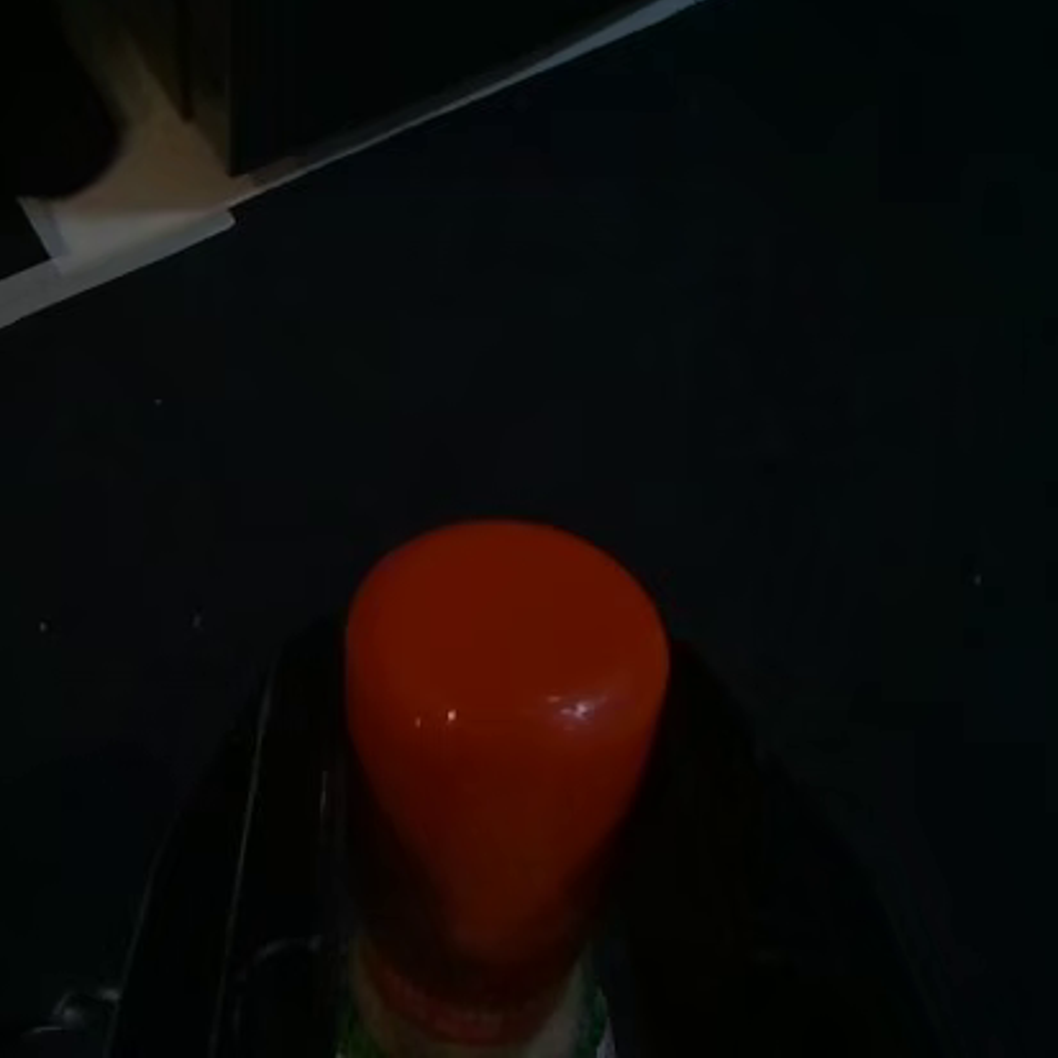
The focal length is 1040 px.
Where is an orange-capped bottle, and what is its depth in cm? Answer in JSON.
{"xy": [505, 649], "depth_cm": 7.4}
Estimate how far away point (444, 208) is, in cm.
65.6
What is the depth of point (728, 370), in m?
0.648
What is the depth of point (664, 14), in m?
0.711
